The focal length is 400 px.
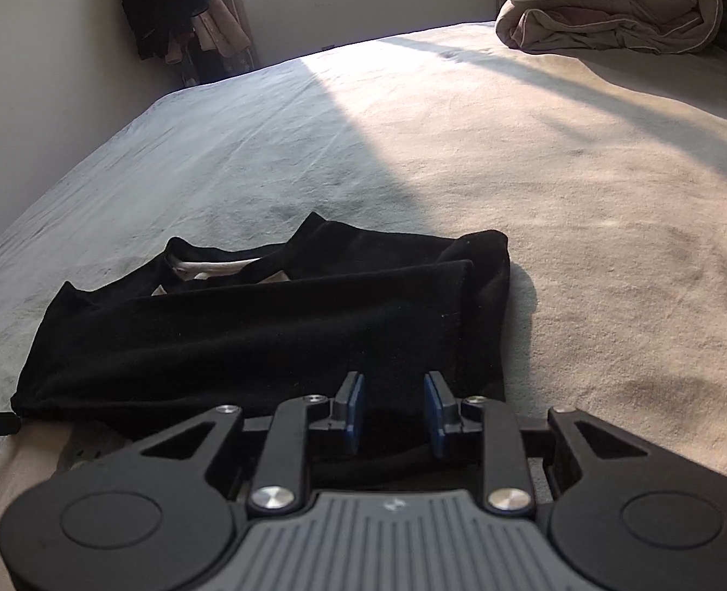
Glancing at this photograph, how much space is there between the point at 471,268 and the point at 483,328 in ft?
0.116

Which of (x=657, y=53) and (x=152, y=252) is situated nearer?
(x=152, y=252)

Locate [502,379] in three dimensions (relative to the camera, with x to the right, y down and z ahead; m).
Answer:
(0.061, 0.038, 0.170)

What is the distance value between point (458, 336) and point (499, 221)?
0.397 feet

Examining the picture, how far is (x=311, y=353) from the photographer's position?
20.5cm

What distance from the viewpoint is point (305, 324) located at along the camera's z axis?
221mm

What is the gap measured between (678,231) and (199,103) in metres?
1.298

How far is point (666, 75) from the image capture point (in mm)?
403

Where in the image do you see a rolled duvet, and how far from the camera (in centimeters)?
(600, 5), 51.8 centimeters

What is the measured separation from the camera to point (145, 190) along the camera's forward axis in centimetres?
57.6

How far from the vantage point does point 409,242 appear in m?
0.264

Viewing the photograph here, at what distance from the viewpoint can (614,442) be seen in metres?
0.068

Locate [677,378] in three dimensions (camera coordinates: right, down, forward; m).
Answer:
(0.146, 0.041, 0.144)

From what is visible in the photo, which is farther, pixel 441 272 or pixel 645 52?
pixel 645 52

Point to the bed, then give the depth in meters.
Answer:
[579,168], 0.286 meters

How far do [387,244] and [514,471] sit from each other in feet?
0.713

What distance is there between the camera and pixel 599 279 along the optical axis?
0.201 meters

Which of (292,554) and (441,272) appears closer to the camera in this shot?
(292,554)

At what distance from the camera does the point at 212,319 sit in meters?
0.252
